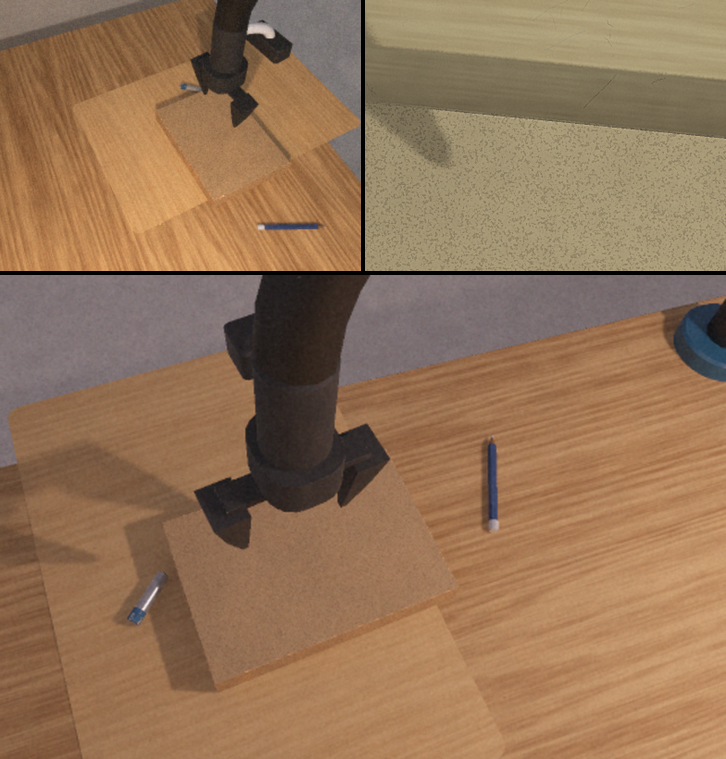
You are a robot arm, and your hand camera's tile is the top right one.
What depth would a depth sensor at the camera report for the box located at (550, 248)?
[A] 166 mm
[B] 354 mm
[A] 166 mm
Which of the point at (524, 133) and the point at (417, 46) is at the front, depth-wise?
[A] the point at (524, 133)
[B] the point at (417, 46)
[A] the point at (524, 133)
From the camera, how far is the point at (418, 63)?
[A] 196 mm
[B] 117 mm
[A] 196 mm
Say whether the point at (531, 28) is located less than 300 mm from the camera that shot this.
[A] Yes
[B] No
[A] Yes
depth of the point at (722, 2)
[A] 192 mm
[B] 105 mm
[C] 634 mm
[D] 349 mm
[A] 192 mm
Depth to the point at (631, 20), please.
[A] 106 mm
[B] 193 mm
[B] 193 mm
